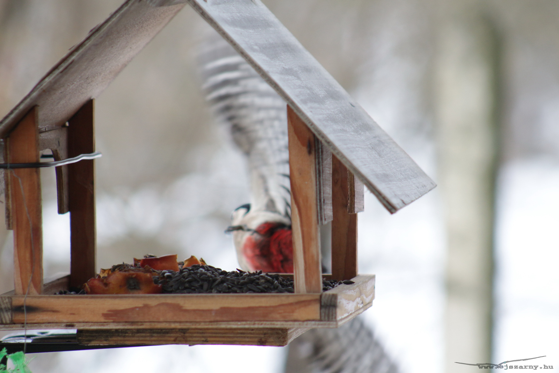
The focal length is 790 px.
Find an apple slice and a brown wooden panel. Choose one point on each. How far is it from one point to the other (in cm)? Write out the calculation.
Apple slice: pixel (123, 284), depth: about 69.2 cm
Brown wooden panel: pixel (168, 307), depth: about 65.8 cm
Gap in the image plane: about 4.7 cm
Depth gap = 69.2 - 65.8 = 3.4 cm
Total distance = sqrt(gap in the image plane^2 + depth gap^2) = sqrt(4.7^2 + 3.4^2) = 5.8 cm
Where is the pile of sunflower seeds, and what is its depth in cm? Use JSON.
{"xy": [227, 281], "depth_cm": 69.7}
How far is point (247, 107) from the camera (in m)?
1.011
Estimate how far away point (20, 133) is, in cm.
68.0
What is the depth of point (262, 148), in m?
1.019
